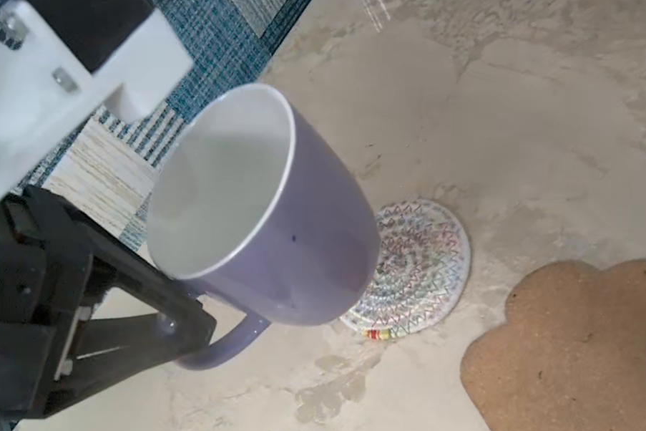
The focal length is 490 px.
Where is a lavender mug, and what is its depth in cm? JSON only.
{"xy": [255, 235], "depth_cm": 18.1}
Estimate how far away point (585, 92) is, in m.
0.326
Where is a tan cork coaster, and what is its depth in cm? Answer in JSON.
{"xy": [602, 366], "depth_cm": 25.3}
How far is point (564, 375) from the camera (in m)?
0.262
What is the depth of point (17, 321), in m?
0.135
